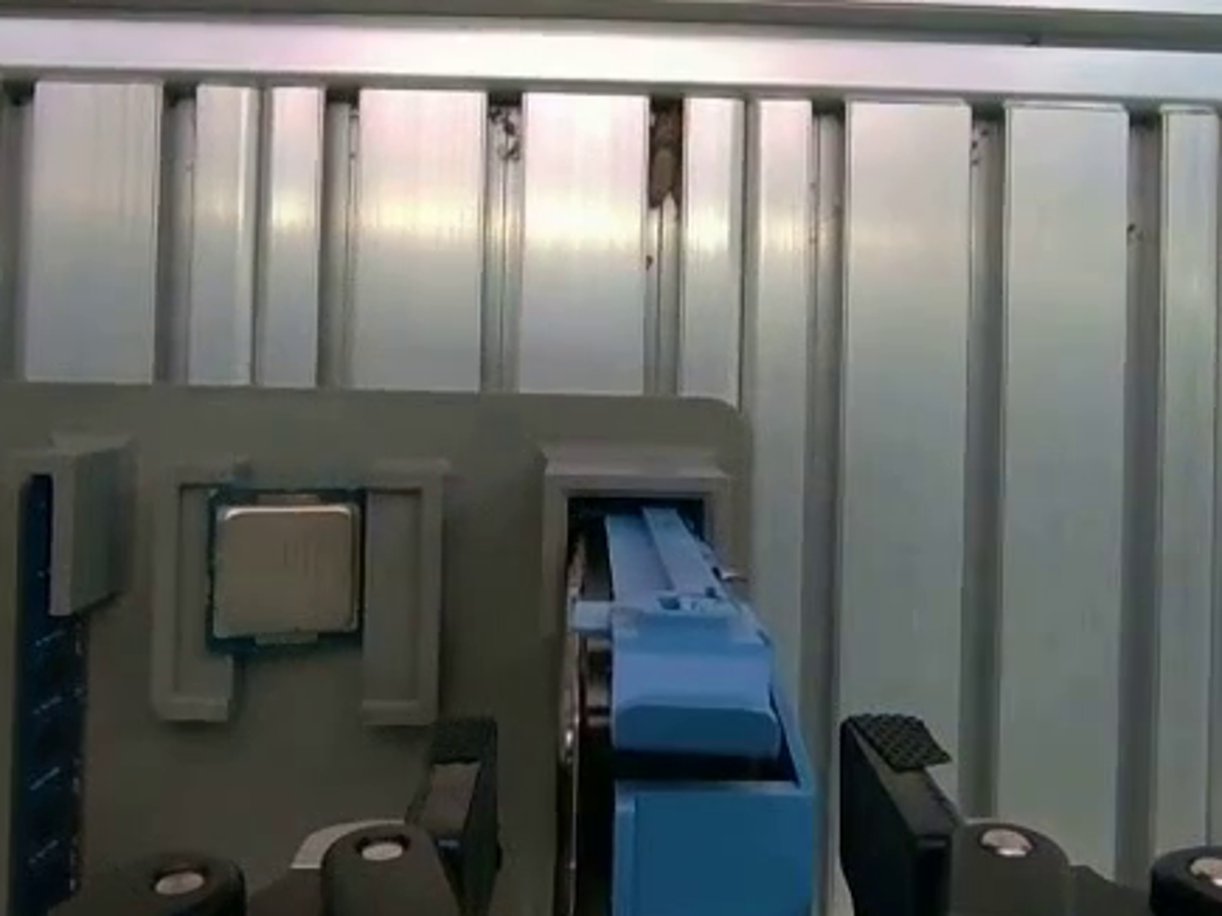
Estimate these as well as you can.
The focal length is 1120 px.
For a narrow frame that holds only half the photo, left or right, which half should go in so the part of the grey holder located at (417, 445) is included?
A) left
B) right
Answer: A) left
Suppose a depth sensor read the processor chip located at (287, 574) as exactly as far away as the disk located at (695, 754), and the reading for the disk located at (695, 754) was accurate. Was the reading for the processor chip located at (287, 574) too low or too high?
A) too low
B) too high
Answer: A) too low
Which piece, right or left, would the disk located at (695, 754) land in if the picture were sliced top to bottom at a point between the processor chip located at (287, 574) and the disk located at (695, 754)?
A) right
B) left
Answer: A) right
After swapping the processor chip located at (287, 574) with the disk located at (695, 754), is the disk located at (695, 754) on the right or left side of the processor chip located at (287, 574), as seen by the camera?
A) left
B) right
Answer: A) left
